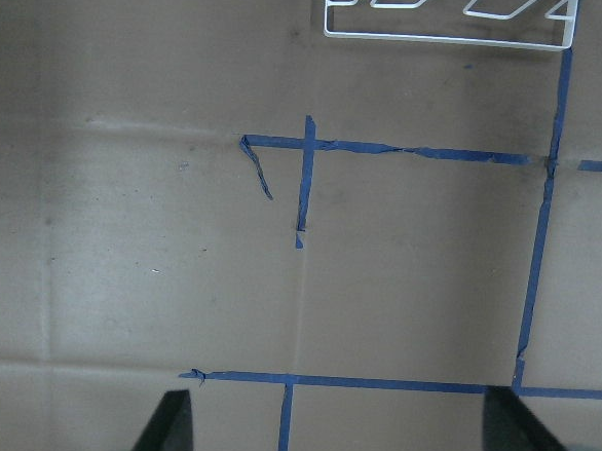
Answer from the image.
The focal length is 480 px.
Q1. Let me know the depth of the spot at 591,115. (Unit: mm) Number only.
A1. 462

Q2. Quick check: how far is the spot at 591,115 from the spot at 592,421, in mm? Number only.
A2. 325

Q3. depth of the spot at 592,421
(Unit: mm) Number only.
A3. 515

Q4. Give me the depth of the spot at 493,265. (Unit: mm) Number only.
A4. 483

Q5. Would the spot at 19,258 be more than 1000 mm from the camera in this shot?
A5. nope

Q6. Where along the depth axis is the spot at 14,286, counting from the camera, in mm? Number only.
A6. 468

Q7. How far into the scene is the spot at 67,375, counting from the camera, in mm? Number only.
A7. 485

